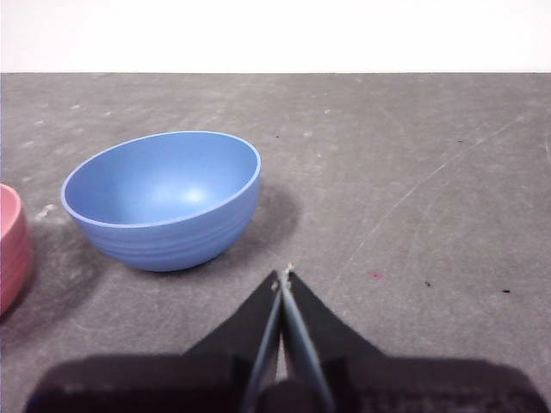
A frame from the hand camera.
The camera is eight inches above the table.
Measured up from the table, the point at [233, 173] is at two inches.
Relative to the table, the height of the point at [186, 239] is two inches.
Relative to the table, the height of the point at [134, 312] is zero inches.
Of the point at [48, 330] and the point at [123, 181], the point at [48, 330] is lower.
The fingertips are five inches off the table.
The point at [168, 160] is two inches above the table.
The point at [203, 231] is two inches above the table.
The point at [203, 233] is two inches above the table.
